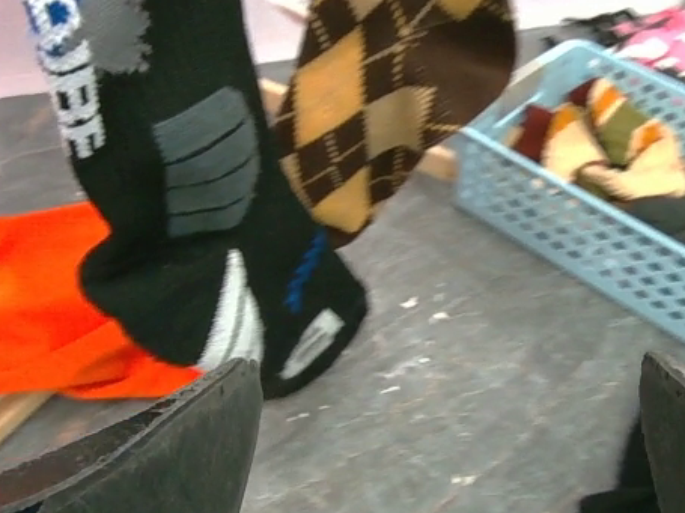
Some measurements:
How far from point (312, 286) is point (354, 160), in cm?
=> ~6.8 cm.
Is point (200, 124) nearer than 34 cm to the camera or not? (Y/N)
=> Y.
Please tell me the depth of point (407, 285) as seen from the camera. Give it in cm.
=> ~49.4 cm.
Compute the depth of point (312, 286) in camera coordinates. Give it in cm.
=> ~33.3 cm.
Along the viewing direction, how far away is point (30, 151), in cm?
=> ~59.7 cm.
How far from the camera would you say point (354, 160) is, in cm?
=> ~31.0 cm.
